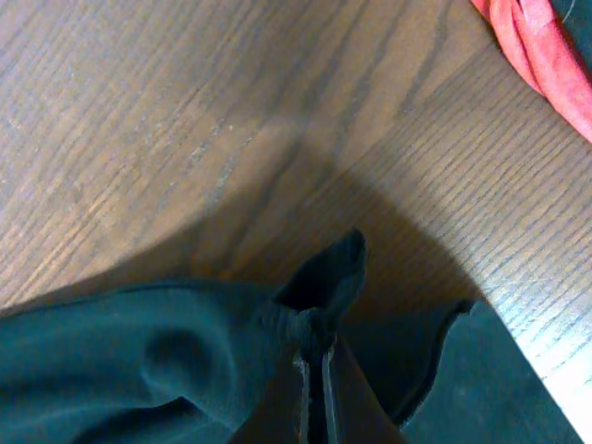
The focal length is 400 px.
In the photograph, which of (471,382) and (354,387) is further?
(471,382)

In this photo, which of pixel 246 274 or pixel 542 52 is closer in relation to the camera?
pixel 542 52

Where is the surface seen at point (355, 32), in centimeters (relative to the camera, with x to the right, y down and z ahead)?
(3.0, -9.6, 20.0)

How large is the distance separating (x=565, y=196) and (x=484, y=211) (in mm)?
37

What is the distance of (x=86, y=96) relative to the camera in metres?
0.241

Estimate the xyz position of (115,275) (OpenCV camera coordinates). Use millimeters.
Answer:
(-109, 33, 247)

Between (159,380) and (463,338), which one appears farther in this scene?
(159,380)

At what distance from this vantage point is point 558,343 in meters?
0.189

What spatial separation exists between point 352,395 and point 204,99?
7.66 inches

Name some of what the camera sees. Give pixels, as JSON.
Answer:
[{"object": "black cloth", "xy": [317, 313]}]

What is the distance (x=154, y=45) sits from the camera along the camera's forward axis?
0.747 feet

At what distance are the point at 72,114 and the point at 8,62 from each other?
0.056 metres

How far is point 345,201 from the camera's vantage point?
20.9 centimetres

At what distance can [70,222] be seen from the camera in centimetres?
25.2

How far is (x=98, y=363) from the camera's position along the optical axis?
9.88 inches

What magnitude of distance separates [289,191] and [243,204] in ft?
0.089

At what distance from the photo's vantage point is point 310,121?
0.210 meters

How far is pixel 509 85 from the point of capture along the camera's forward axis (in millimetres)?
184
